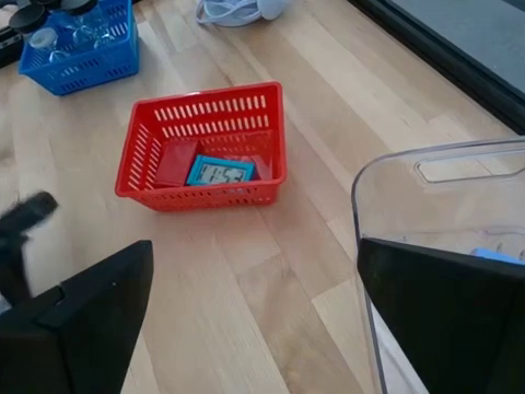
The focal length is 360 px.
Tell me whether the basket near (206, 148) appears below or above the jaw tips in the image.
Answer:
Above
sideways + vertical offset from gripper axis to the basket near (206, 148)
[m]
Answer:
0.034 m to the left, then 0.033 m down
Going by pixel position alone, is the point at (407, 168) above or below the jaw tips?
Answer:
Above
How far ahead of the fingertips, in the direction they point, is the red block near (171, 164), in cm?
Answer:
26.5 cm
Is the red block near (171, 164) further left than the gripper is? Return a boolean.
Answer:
True
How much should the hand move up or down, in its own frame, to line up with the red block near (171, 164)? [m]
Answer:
0.046 m down
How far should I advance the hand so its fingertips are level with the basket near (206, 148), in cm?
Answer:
28.5 cm
